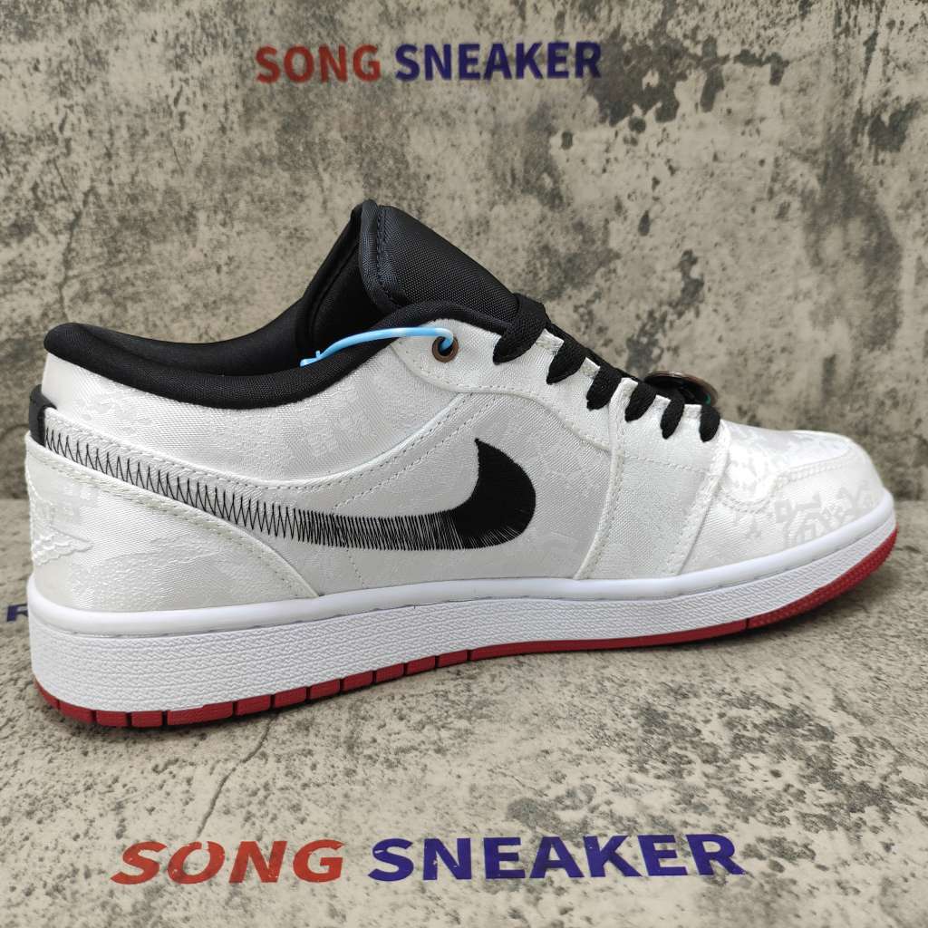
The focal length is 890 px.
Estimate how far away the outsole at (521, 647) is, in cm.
29.6
